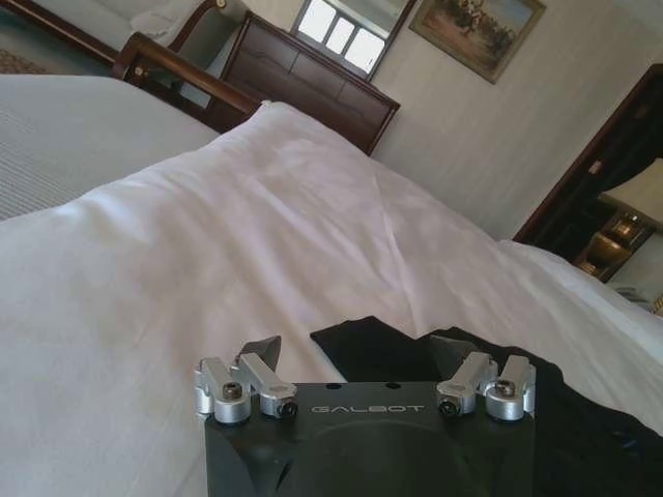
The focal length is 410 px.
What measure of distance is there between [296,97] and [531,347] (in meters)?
2.539

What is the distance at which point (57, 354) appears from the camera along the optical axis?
0.538 ft

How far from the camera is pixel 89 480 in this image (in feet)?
0.437

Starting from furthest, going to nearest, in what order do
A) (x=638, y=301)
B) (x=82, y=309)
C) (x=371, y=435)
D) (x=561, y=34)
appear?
(x=561, y=34), (x=638, y=301), (x=82, y=309), (x=371, y=435)

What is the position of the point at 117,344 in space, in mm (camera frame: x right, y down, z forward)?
(-97, 40, 183)

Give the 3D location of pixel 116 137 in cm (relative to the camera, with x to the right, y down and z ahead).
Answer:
(-45.7, -24.6, 85.4)

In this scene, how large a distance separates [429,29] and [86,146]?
2.909 meters

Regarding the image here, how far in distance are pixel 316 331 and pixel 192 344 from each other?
0.316ft

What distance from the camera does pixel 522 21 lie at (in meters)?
2.965

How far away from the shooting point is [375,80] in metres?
3.124

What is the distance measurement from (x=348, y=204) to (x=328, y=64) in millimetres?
2318

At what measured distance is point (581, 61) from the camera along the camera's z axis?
10.092ft

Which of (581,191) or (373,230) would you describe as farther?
(581,191)

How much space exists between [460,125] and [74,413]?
346.6 centimetres

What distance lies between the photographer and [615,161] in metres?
3.169

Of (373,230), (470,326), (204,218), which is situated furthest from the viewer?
(373,230)

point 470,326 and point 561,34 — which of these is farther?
point 561,34

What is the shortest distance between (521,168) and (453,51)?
3.598ft

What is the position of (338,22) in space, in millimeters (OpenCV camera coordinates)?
(30, -1683, 2948)

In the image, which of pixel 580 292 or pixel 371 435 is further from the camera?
pixel 580 292

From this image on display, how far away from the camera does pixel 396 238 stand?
59.2 cm

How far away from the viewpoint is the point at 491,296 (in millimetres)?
644

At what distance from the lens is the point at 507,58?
3059 mm
